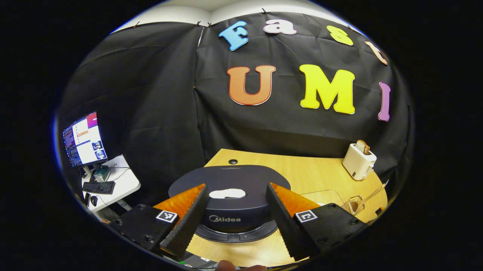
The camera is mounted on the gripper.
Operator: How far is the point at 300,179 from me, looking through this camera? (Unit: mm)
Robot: About 487 millimeters.
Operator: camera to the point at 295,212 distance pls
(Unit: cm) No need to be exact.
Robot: I'd estimate 8 centimeters.
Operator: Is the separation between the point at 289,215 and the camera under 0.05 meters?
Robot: No.
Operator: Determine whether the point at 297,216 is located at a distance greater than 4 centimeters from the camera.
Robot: Yes.
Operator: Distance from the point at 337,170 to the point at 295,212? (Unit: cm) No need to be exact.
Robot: Looks like 65 centimeters.
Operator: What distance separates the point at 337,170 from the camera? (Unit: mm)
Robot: Looks like 480 millimeters.
